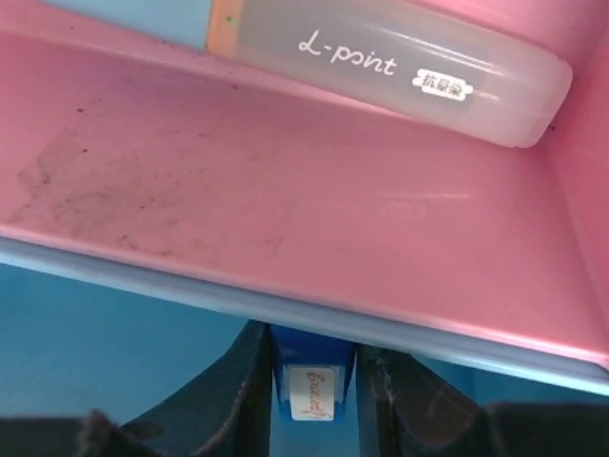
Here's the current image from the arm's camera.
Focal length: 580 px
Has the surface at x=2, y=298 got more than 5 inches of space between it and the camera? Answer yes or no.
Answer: Yes.
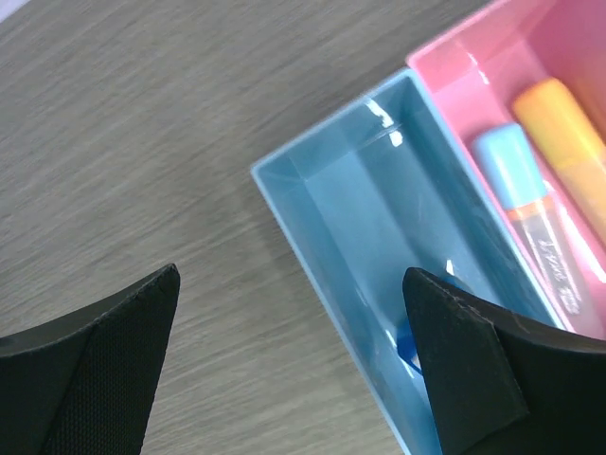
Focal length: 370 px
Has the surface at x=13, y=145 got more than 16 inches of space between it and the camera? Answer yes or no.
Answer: No.
